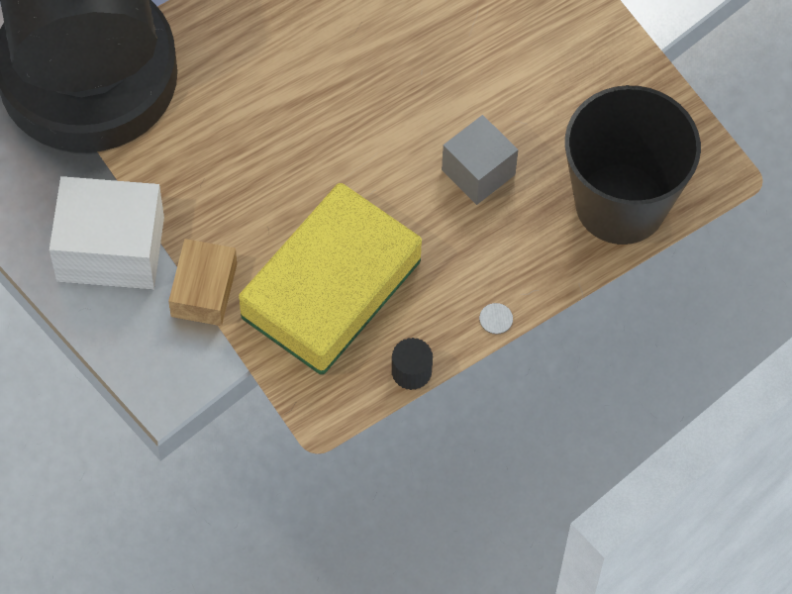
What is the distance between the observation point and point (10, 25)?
1650mm

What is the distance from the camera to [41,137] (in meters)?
1.753

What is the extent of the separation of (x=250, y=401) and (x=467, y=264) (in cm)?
68.8

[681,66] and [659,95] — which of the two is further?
[681,66]

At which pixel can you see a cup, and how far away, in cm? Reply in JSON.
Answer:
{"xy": [630, 160], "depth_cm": 175.6}

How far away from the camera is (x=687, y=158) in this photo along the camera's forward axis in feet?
5.562

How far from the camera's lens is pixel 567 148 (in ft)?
5.494

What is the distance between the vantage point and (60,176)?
1701 mm

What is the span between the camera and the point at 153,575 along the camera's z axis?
2308 millimetres

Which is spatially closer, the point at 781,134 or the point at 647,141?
the point at 647,141

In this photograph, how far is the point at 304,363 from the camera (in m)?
1.696

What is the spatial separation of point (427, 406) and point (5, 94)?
29.20 inches

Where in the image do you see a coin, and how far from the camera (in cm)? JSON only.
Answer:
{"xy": [496, 318], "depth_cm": 171.1}

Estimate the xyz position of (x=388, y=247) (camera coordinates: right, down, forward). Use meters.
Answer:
(-0.005, -0.033, 1.698)

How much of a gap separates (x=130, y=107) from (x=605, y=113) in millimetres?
321

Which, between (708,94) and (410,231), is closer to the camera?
(410,231)

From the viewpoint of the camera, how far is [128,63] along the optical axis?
5.535ft

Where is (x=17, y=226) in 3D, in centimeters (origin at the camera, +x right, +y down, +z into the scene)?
(-25.6, -4.8, 173.9)

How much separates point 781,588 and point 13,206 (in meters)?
0.608
